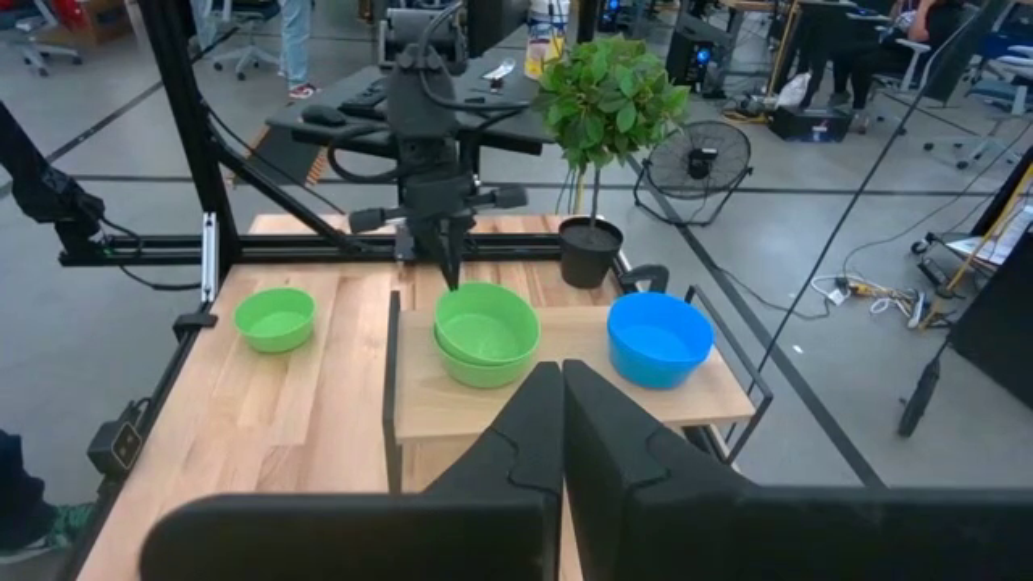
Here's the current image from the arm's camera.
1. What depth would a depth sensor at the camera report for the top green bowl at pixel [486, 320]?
63.2 cm.
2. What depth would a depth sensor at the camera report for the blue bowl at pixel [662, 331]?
62.9 cm.
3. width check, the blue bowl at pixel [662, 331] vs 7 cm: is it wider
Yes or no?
Yes.
